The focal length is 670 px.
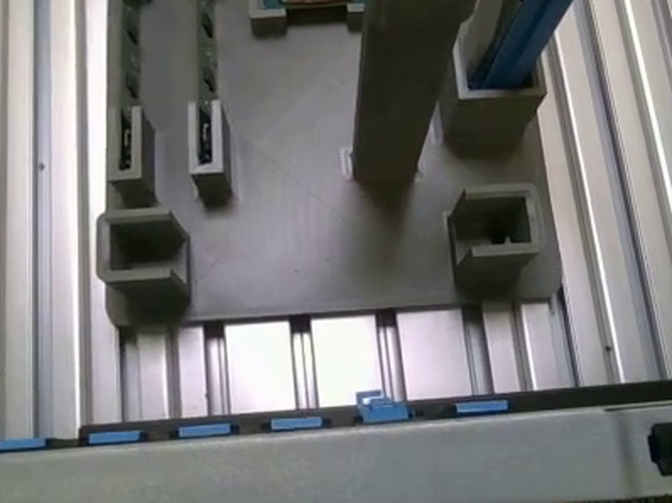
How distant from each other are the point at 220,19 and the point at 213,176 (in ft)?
0.31

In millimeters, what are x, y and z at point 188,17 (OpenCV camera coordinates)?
(-75, -117, 345)

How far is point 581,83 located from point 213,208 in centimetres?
19.6

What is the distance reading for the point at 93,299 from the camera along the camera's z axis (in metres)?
0.31

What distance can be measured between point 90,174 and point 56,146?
24mm

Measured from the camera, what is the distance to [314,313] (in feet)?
1.00

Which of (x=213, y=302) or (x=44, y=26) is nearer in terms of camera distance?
(x=213, y=302)

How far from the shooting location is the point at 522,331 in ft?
1.00

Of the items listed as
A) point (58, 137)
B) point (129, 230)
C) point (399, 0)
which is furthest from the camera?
point (58, 137)

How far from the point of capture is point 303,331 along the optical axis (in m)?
0.30

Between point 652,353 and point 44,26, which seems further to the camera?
point 44,26

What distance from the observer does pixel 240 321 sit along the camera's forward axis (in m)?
0.30

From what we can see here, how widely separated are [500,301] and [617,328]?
2.15 inches

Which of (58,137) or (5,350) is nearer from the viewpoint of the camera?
(5,350)

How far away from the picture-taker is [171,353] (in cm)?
29.9

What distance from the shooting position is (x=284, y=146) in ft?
1.07

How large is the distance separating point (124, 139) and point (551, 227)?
0.20 meters

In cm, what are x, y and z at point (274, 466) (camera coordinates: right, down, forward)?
(-1.1, 3.9, 11.8)

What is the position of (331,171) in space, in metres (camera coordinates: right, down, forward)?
(-0.002, -0.038, 0.323)

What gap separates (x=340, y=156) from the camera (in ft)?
1.07

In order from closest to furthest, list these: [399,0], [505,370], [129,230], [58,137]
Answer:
[399,0] < [129,230] < [505,370] < [58,137]

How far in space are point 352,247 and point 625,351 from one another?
0.13 metres

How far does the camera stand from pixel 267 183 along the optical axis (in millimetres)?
320
